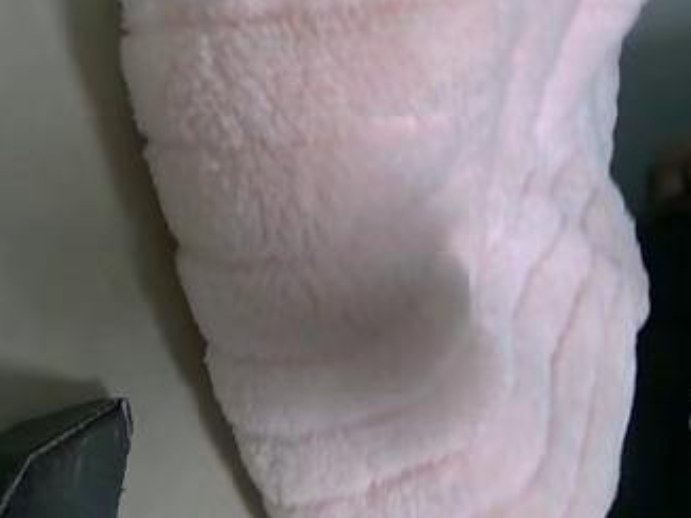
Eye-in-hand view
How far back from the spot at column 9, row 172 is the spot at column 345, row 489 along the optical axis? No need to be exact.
28 mm

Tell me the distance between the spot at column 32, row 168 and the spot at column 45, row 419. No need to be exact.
27 mm

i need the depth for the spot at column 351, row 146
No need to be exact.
89 mm

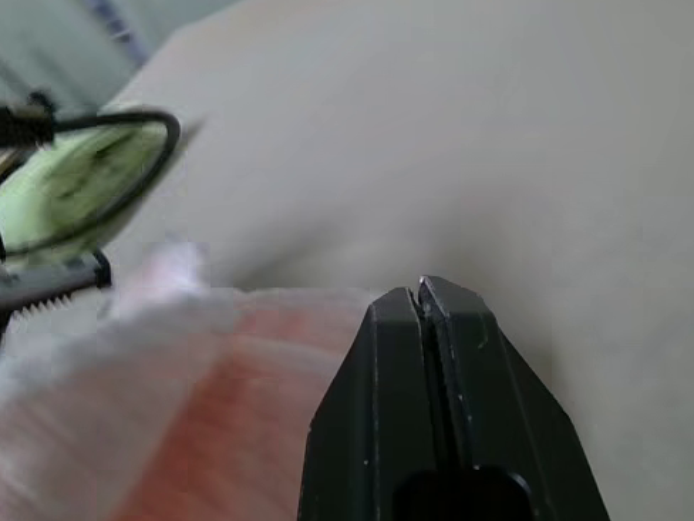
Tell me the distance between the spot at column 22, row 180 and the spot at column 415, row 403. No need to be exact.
544 mm

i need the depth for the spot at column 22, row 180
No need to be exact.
510 mm

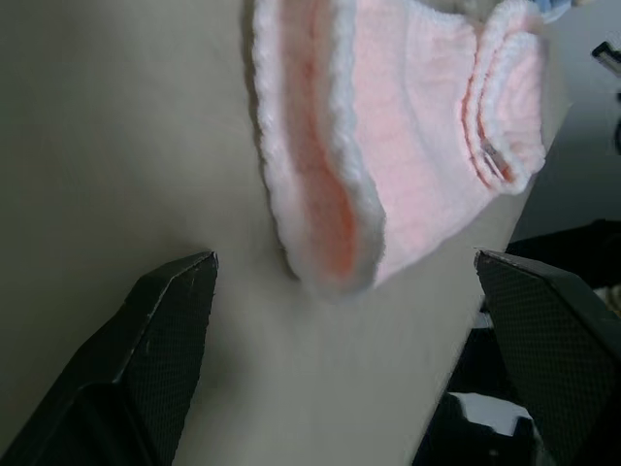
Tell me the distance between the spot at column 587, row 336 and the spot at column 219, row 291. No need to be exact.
77 mm

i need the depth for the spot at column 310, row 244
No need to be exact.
116 mm

